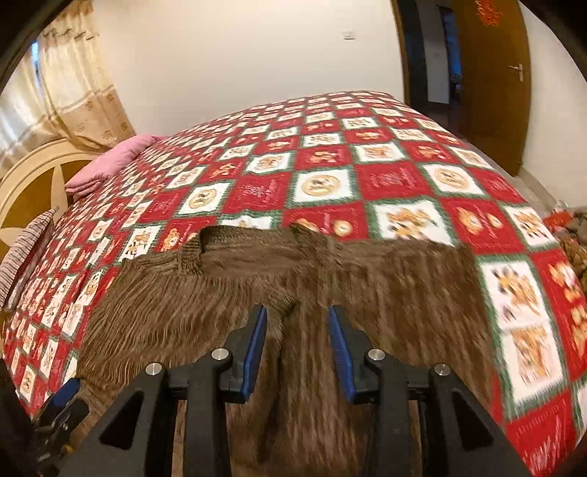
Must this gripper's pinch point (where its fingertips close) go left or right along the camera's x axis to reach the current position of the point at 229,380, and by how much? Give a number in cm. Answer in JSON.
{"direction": "left", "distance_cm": 2.4}

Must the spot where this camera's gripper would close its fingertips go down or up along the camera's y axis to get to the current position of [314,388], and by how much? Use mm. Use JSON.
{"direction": "down", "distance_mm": 48}

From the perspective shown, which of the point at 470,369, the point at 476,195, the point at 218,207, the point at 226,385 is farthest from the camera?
the point at 218,207

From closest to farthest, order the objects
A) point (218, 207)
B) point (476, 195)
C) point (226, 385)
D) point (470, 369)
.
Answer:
point (226, 385)
point (470, 369)
point (476, 195)
point (218, 207)

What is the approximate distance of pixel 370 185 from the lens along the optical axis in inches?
10.83

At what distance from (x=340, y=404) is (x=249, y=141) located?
568 millimetres

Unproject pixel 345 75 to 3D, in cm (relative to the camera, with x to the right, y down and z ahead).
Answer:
(38.8, -137.7, 131.9)

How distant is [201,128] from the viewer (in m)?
0.897

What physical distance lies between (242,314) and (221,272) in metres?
0.060

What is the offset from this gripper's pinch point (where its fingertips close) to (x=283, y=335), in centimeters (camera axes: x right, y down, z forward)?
(-1.0, 2.1, 2.3)

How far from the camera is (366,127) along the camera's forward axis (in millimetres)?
434

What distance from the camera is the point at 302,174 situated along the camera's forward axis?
1.074 ft

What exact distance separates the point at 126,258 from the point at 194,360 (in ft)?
0.755

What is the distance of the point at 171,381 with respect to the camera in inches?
2.53

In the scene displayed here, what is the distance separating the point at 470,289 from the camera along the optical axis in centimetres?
13.2

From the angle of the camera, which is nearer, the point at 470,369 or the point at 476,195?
the point at 470,369

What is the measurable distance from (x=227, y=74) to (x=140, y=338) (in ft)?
6.174

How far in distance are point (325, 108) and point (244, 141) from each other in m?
0.304

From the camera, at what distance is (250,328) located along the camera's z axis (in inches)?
3.73

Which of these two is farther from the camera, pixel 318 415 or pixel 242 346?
pixel 318 415

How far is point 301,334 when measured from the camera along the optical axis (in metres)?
0.150

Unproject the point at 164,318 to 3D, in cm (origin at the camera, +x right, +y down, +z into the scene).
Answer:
(-12.4, 6.1, 18.1)

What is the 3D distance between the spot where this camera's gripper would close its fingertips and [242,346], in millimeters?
51

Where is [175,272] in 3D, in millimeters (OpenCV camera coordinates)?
(-136, 21, 228)

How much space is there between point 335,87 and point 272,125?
128.2 centimetres

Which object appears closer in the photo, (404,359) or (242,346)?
(242,346)

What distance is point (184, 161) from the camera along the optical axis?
544mm
